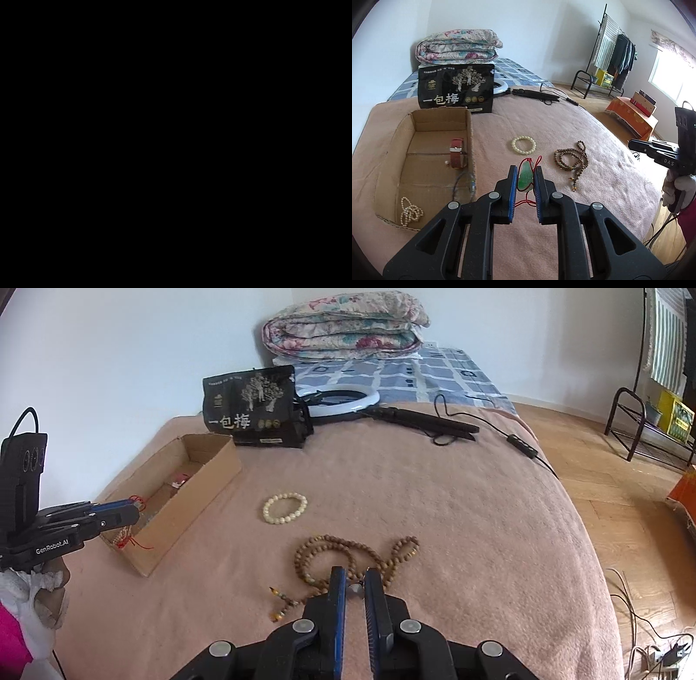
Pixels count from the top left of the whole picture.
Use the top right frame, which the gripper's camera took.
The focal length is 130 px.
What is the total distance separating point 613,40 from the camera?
137.1 cm

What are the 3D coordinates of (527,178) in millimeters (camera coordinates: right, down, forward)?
(2, 39, 117)

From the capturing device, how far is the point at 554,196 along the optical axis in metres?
0.076

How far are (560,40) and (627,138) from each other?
1.630 m

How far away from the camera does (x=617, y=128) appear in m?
1.317

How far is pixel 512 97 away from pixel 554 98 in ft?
0.630

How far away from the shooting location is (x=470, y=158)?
0.686 feet

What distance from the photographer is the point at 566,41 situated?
1579mm

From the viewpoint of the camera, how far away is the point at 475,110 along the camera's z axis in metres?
0.372

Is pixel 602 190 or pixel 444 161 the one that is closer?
pixel 444 161

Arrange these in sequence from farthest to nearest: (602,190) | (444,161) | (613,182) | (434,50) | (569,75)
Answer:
(569,75)
(434,50)
(613,182)
(602,190)
(444,161)

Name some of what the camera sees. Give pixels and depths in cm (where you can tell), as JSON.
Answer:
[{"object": "open cardboard box", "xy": [470, 129], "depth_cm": 24.4}, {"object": "white bead bracelet", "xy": [523, 145]}, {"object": "green jade pendant", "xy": [525, 178], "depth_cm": 11.8}, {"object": "pearl strand", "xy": [410, 212]}, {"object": "brown bead necklace", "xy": [571, 159]}, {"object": "black snack bag", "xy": [456, 89], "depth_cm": 32.7}]

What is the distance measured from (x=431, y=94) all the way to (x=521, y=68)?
954mm

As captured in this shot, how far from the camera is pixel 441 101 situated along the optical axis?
1.035 ft

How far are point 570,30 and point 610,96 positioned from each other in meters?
1.873

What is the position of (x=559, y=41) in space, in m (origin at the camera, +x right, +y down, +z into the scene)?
(0.523, -1.397, 1.556)

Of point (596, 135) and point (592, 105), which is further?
point (592, 105)

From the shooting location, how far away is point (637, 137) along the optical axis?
1.244 meters
